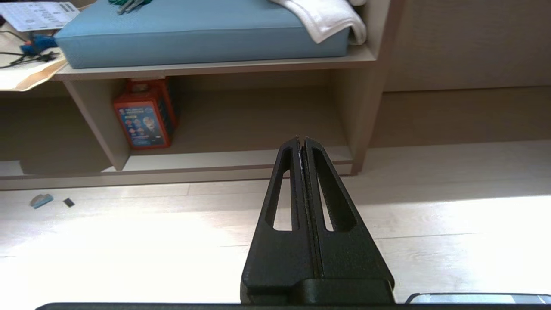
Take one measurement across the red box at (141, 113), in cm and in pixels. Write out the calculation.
True size ≈ 19.8 cm
Edge pixels: (135, 93), (153, 148)
Size in pixels = √((153 − 135)² + (148 − 93)²) = 58 px
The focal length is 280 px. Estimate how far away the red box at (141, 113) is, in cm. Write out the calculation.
Depth = focal length × true size ÷ size in pixels = 280 × 19.8 ÷ 58 = 95.6 cm
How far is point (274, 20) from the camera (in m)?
0.67
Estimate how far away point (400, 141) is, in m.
1.12
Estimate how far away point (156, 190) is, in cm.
96.0
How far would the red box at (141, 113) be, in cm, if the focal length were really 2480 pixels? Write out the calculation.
Depth = focal length × true size ÷ size in pixels = 2480 × 19.8 ÷ 58 = 846.6 cm
